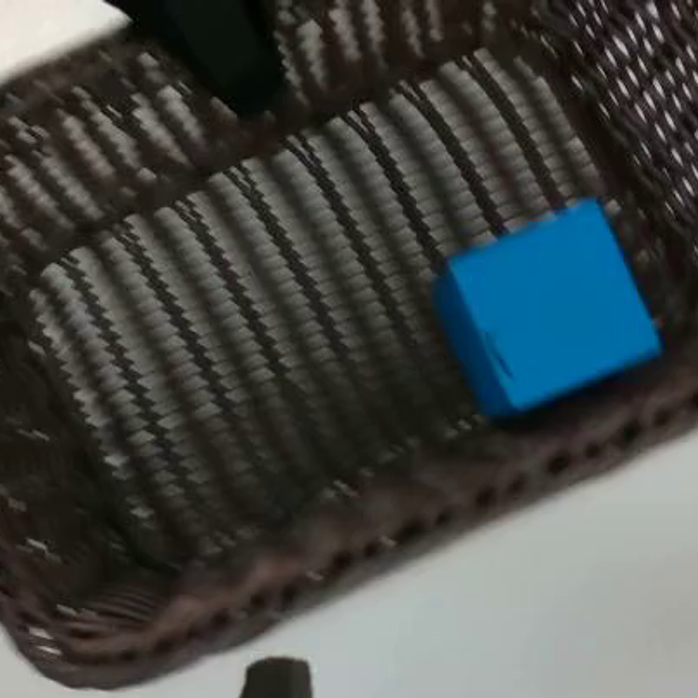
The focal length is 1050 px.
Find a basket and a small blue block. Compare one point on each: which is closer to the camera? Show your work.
Basket: pixel (147, 303), depth: about 47.7 cm
Small blue block: pixel (543, 311), depth: about 37.4 cm
Comparison: 37.4 < 47.7
Closer to the camera: small blue block
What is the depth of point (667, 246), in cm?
44.5
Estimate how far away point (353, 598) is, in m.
0.435
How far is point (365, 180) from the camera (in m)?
0.480
